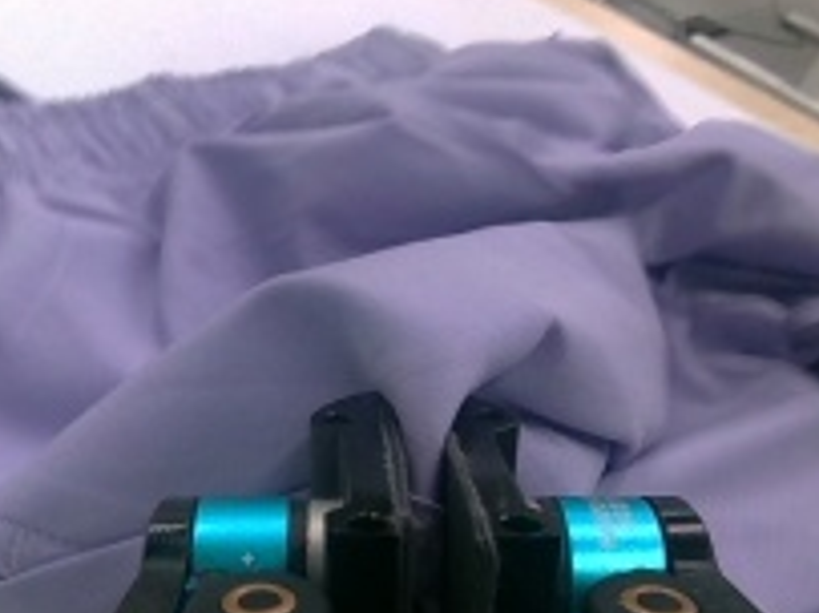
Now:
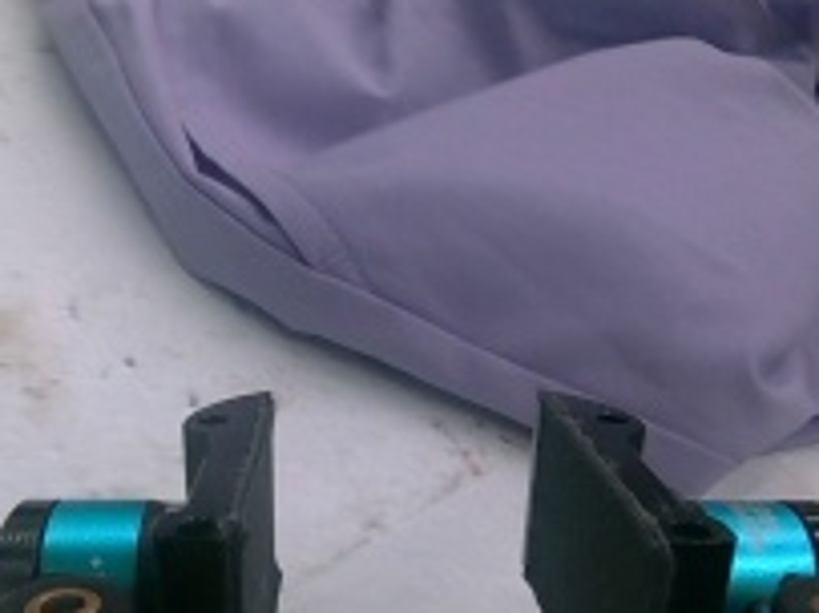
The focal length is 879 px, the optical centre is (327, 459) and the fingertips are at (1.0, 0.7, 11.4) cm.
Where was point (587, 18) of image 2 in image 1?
[384, 227]
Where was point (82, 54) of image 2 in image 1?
out of view
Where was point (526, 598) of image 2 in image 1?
out of view
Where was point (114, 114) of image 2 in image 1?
out of view
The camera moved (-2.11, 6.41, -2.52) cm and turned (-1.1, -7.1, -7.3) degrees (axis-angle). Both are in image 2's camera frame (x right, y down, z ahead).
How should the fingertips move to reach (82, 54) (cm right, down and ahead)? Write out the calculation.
Match in image 1: out of view, so can't triangulate
Estimated depth ≈ 19.8 cm
Right of the camera = (x − centre x) × depth / focal length = (82 − 327) × 19.8 / 879 = -5.5 cm
Down from the camera = (y − centre y) × depth / focal length = (54 − 459) × 19.8 / 879 = -9.1 cm
From the fingertips = (right, down, depth) − fingertips = (-5.5, -9.1, 19.8) − (1.0, 0.7, 11.4) = (-6.5, -9.8, 8.4) cm
Between the fingers? no
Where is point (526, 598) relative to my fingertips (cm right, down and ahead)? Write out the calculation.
Match in image 1: out of view, so can't triangulate
Estimated depth ≈ 14.8 cm
Right of the camera = (x − centre x) × depth / focal length = (526 − 327) × 14.8 / 879 = 3.4 cm
Down from the camera = (y − centre y) × depth / focal length = (598 − 459) × 14.8 / 879 = 2.3 cm
From the fingertips = (right, down, depth) − fingertips = (3.4, 2.3, 14.8) − (1.0, 0.7, 11.4) = (2.4, 1.6, 3.4) cm
Between the fingers? no
